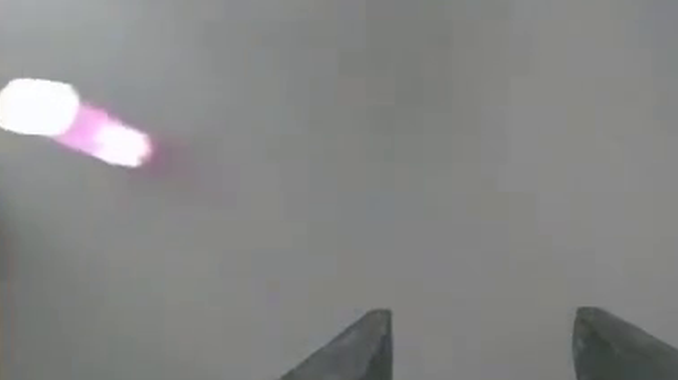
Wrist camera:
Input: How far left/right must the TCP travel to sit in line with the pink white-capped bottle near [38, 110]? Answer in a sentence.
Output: Lining my fingers up with the pink white-capped bottle near [38, 110] takes a sideways move of 20.1cm to the left.
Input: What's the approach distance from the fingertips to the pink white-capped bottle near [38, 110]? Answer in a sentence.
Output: The pink white-capped bottle near [38, 110] lies ahead of the gripper tips, along the gripper axis, by 18.8cm.
